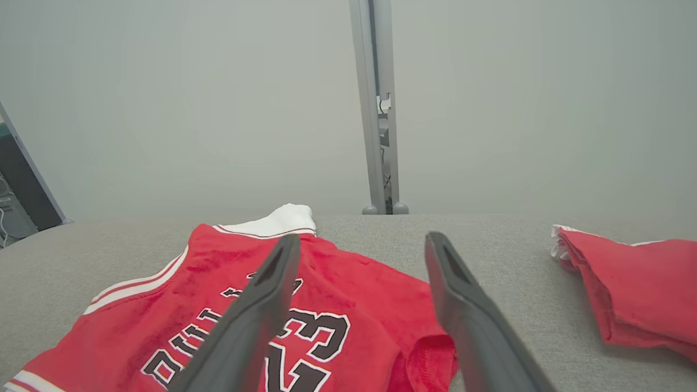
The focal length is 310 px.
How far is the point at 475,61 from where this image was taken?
59.1 centimetres

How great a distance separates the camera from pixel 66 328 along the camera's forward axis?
30.6 centimetres

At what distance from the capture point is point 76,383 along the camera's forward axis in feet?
0.775

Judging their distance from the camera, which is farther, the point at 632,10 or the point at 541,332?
the point at 632,10

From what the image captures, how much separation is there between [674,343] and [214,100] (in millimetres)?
805

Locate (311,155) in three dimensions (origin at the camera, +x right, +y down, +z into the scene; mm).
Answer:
(-88, -94, 736)

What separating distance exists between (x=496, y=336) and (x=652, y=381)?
0.230 m

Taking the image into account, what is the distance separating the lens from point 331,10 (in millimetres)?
600

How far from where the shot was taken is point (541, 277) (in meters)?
0.296

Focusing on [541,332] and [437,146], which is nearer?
[541,332]

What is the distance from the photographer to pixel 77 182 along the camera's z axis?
34.76 inches

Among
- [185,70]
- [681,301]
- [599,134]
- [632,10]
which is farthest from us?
[185,70]

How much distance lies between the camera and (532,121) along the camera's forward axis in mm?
613

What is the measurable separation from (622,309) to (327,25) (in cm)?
62.9

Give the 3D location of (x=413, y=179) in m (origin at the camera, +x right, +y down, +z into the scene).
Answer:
(0.154, -0.038, 0.732)

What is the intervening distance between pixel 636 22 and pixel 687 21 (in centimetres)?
8.1

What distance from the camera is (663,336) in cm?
19.2

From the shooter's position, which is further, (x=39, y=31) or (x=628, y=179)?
(x=39, y=31)

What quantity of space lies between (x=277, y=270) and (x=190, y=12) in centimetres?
74.9

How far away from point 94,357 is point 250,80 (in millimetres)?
579

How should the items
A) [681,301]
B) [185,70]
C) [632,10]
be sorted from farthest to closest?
[185,70] → [632,10] → [681,301]

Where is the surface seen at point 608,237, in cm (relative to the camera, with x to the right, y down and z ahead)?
(30.0, 4.8, 34.6)

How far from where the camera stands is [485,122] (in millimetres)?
637
